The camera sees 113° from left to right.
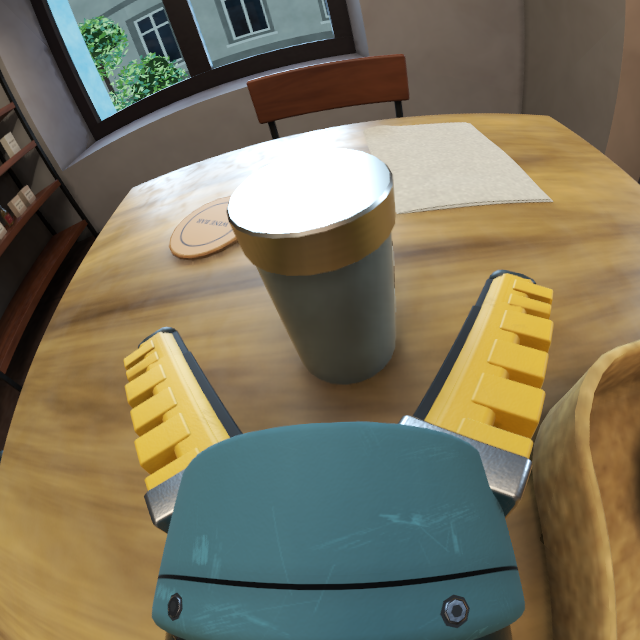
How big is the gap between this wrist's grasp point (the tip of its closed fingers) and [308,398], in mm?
62

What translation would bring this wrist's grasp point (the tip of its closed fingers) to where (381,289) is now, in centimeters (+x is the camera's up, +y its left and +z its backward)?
(1.6, -1.9, -0.5)

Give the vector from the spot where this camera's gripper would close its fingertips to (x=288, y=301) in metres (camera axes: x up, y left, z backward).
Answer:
(0.011, 0.016, -0.002)

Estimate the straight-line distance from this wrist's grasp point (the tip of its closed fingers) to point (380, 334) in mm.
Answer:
33

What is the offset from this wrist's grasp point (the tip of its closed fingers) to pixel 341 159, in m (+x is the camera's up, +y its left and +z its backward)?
(0.066, -0.004, 0.005)

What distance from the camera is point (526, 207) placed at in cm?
22.6

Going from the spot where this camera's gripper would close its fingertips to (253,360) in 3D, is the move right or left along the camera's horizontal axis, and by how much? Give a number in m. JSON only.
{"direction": "left", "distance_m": 0.044}

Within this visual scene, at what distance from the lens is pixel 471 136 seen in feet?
1.044

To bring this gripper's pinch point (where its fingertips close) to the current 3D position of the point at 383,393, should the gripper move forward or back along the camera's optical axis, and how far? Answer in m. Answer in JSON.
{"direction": "forward", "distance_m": 0.042}

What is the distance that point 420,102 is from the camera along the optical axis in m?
1.586

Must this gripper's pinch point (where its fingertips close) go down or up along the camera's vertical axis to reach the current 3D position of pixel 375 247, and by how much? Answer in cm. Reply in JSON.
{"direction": "up", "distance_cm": 2.8}

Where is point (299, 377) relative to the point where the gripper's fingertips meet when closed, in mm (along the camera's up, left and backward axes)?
(-27, 16, -58)

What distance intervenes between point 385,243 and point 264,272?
4.4 cm

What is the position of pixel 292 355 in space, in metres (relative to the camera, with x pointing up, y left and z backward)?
(-0.020, 0.016, -0.186)

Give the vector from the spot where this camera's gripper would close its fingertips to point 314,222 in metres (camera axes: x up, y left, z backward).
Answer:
(0.032, 0.006, 0.028)

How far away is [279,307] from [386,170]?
0.220ft

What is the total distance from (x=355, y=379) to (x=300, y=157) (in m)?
0.108

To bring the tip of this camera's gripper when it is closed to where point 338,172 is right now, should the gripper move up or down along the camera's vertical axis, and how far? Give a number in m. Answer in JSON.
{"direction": "up", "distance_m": 0.057}

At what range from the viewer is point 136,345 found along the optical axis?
0.716ft

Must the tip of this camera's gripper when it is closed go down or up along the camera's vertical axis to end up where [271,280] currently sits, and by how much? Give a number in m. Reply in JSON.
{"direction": "up", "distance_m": 0.019}
